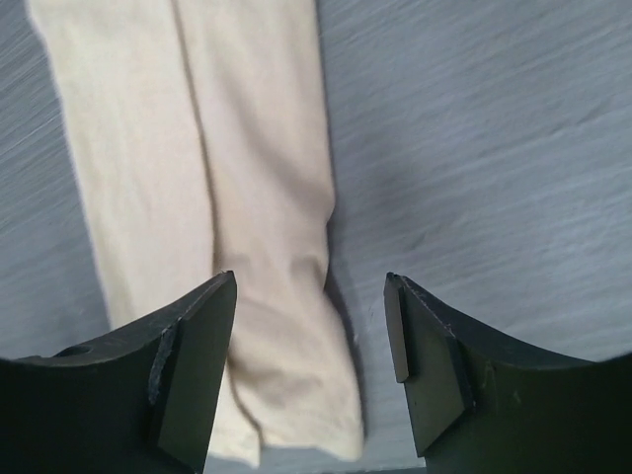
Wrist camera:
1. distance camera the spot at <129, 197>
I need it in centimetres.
29.5
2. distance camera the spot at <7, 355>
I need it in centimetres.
38.3
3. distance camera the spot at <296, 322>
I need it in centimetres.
27.0
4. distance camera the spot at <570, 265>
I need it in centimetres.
21.2
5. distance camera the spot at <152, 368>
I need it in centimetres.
7.5
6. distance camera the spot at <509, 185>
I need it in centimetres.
21.5
